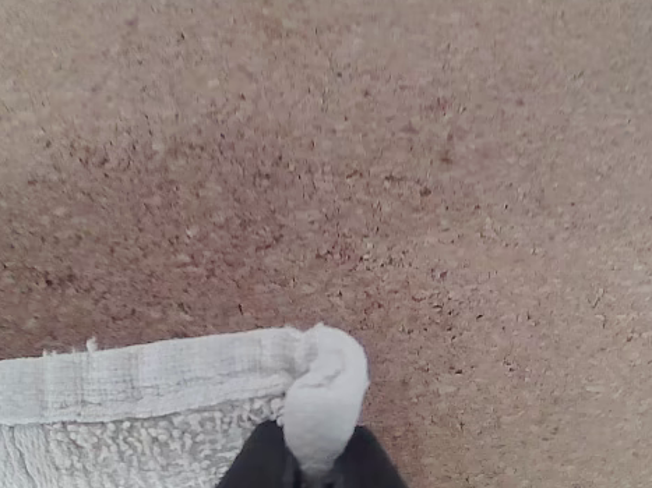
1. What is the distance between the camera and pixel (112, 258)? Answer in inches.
Its depth is about 5in.
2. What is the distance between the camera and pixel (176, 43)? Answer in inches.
Its depth is about 5in.
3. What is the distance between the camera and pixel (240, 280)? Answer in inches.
Its depth is about 5in.
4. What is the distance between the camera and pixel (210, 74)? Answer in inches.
Its depth is about 5in.
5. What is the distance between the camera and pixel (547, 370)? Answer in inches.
Its depth is about 5in.
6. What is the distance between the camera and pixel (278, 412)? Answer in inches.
Its depth is about 4in.
